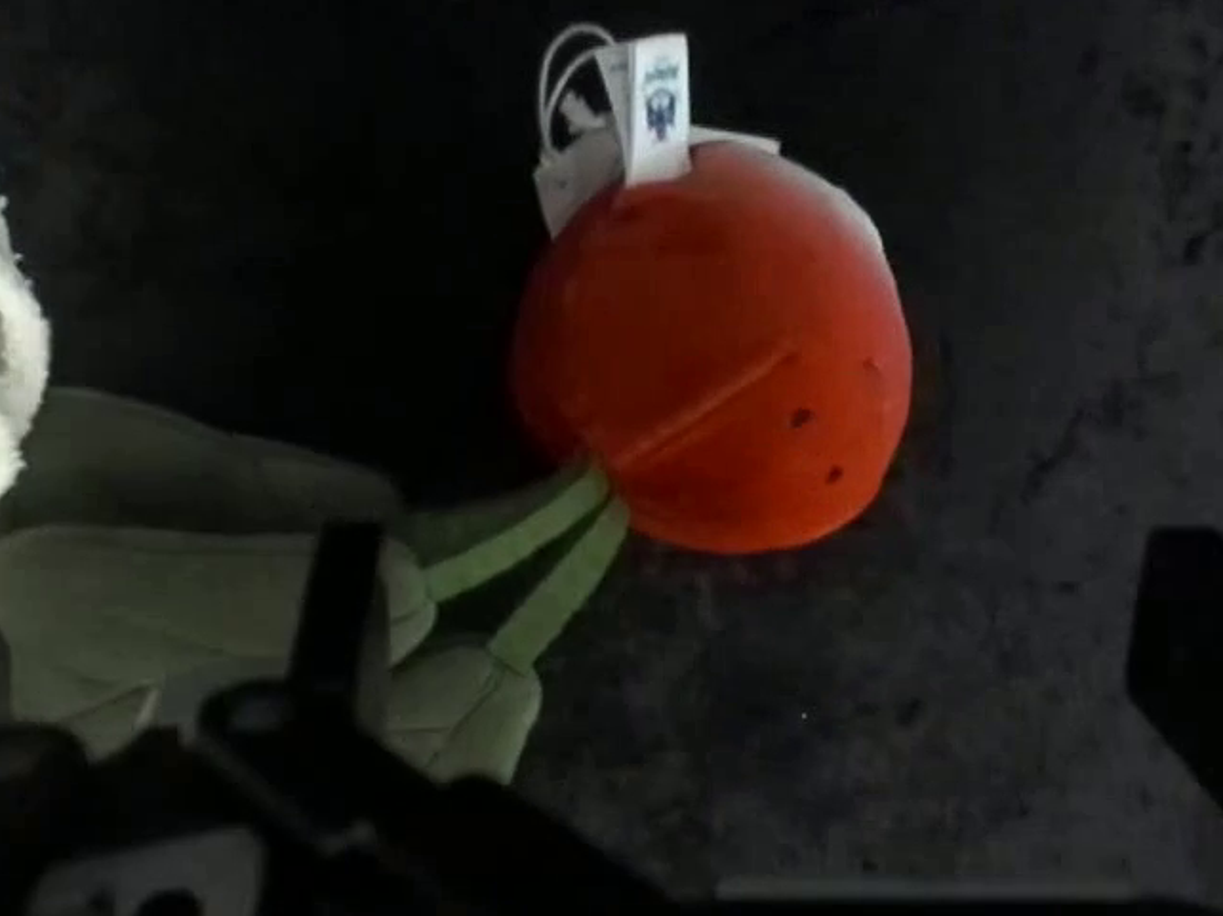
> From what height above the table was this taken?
about 286 millimeters
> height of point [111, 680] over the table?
about 34 millimeters
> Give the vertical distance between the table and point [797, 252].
about 63 millimeters
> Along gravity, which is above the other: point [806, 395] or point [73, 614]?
point [806, 395]
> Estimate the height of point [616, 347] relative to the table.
about 53 millimeters
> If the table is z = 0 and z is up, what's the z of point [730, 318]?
about 66 millimeters
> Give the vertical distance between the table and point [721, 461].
about 65 millimeters
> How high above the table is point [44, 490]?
about 19 millimeters
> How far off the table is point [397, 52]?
about 0 millimeters
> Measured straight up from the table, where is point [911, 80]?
about 0 millimeters
